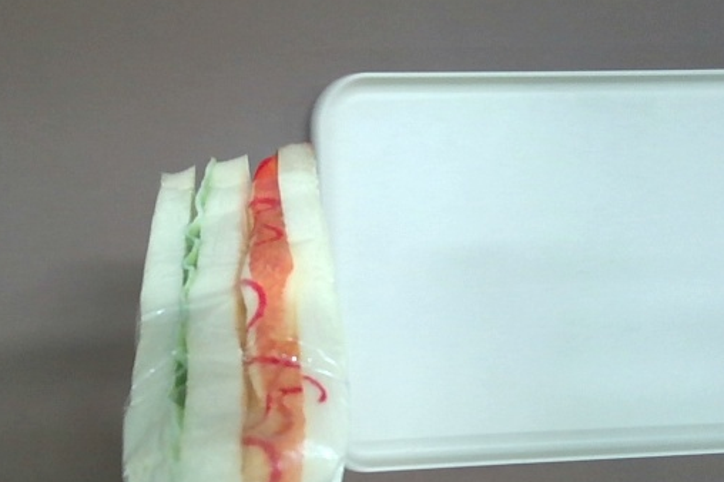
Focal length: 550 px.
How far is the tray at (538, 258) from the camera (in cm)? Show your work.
Actual size ≈ 27.0 cm
Edge pixels: (524, 73), (528, 463)
Size in pixels = √((528 - 524)² + (463 - 73)²) = 390 px
Depth = focal length × actual size / size in pixels = 550 × 27.0 / 390 = 38.1 cm
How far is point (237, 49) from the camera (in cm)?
35.8
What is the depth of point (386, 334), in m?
0.382
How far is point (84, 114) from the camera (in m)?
0.358
